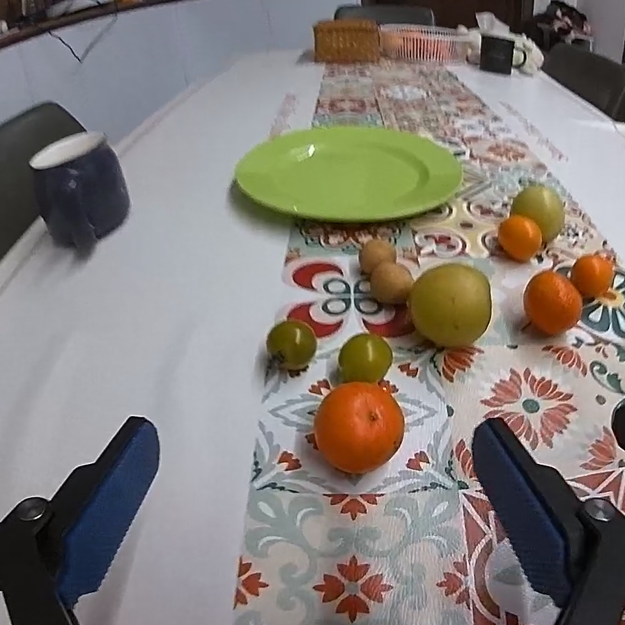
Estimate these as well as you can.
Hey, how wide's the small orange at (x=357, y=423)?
around 4.0 centimeters
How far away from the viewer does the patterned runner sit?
around 14.3 centimeters
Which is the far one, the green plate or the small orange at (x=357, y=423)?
the green plate
